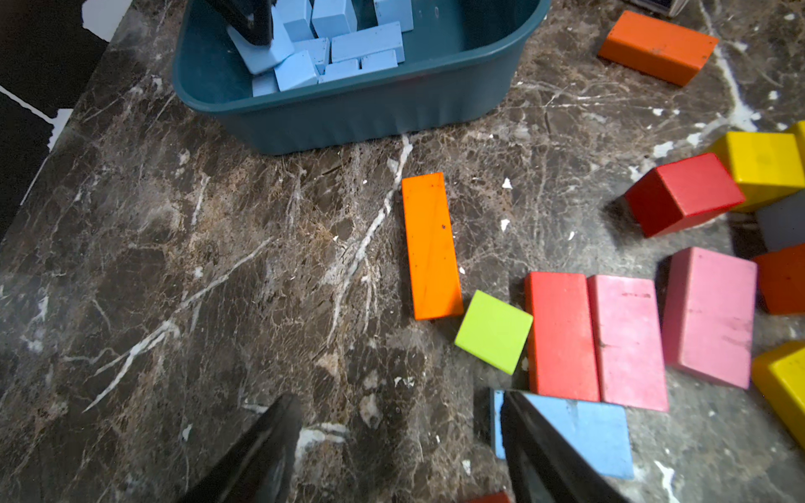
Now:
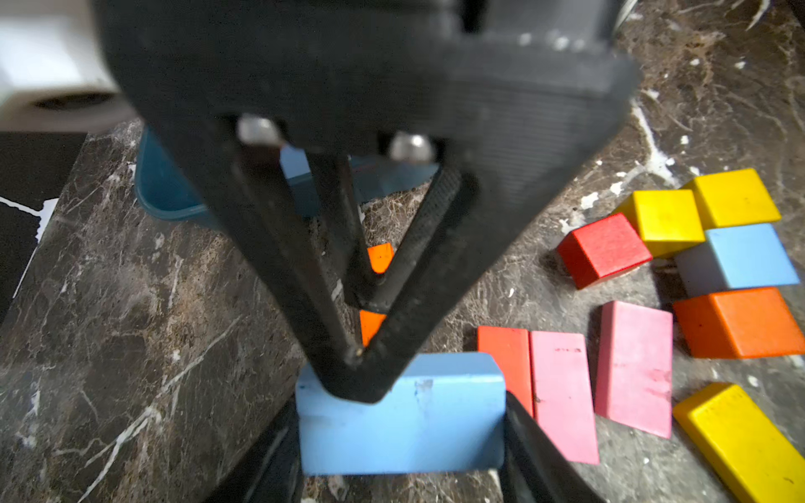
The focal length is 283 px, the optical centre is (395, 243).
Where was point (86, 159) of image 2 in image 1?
[106, 69]
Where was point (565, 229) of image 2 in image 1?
[634, 176]
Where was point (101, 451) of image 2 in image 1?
[113, 361]
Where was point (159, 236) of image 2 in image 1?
[184, 152]
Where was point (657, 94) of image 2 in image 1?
[745, 47]
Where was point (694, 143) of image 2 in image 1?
[783, 99]
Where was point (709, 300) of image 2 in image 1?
[803, 250]
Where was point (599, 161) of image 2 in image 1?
[676, 110]
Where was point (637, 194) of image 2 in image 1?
[730, 135]
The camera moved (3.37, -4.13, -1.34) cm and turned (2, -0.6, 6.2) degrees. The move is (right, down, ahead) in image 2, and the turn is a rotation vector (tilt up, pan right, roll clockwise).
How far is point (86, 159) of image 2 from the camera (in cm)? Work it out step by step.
In image 1: (106, 69)
Lens distortion: small, but non-square pixels can throw off triangulation
Estimated depth: about 34.2 cm
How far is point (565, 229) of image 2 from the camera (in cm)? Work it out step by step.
In image 1: (634, 176)
Lens distortion: small
With the camera's turn undone = (634, 176) rotated by (-2, 0.6, -6.2) degrees = (629, 160)
Parallax in y = 160 - 229 = -69 px
Pixels from centre = 160 - 243 = -83 px
Depth = (focal length * move down - pixels from centre * move ahead) / parallax = (283 * (-4.13) - (-83) * (-1.34)) / (-69) = (-1168.79 - 111.22) / (-69) = -1280.01 / (-69) = 18.6 cm
